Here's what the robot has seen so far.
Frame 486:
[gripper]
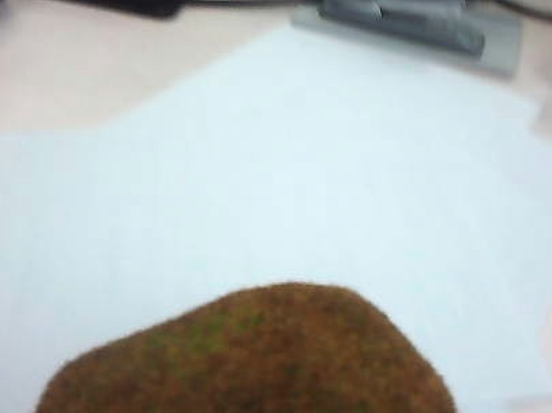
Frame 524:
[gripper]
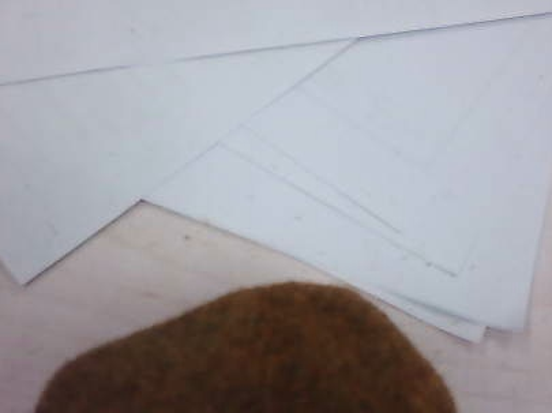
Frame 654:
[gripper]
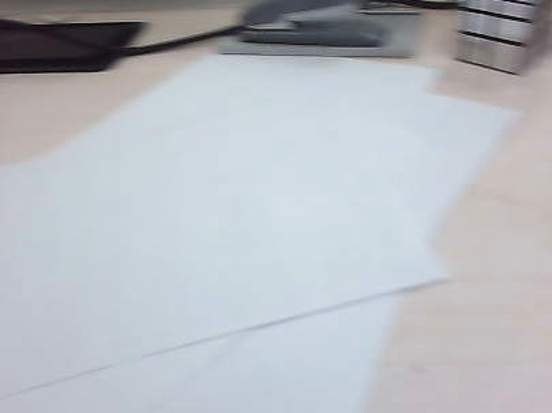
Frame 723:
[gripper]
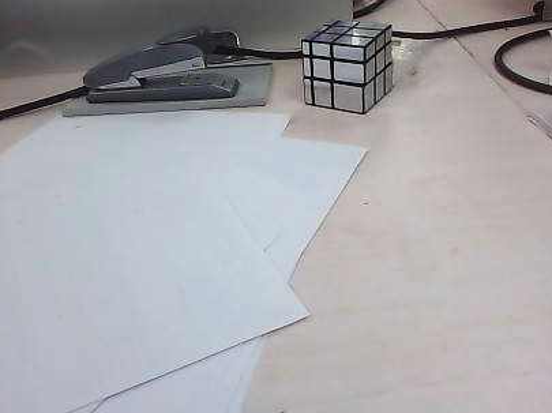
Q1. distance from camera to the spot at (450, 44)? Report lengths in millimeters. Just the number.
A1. 607

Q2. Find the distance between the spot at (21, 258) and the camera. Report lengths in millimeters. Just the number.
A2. 379

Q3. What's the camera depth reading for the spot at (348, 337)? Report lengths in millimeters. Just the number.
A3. 298

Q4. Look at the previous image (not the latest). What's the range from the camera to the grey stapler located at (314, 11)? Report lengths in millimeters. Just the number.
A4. 539

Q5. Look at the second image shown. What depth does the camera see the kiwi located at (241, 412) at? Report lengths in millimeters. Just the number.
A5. 87

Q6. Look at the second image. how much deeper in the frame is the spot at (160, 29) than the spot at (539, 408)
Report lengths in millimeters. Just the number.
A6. 42

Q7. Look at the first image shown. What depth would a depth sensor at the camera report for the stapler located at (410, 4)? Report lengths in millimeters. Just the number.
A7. 477

